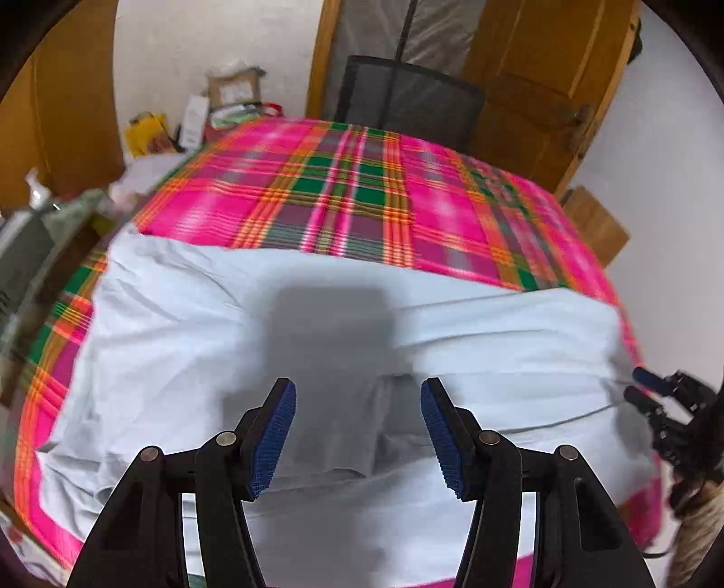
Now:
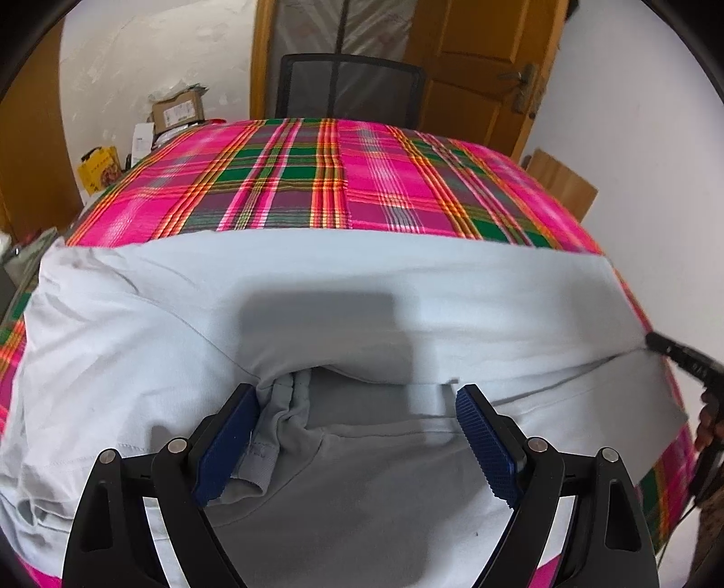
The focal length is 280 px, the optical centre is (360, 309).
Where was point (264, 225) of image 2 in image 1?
[344, 254]
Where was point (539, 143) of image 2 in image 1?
[582, 181]
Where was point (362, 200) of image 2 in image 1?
[425, 237]
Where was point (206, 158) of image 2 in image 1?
[276, 158]
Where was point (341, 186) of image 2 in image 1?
[409, 219]
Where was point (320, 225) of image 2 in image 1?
[393, 262]
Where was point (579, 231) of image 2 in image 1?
[602, 283]
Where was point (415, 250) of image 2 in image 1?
[467, 296]
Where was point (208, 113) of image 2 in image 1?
[265, 96]
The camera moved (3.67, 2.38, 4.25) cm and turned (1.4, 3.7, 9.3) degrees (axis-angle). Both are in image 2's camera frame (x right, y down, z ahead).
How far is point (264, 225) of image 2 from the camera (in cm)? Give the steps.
Match in image 1: (344, 254)
Lens distortion: too large to triangulate
Depth ~ 20.2 cm
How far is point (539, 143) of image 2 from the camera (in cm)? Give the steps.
Match in image 1: (582, 181)
Lens distortion: too large to triangulate
Depth ~ 79.1 cm
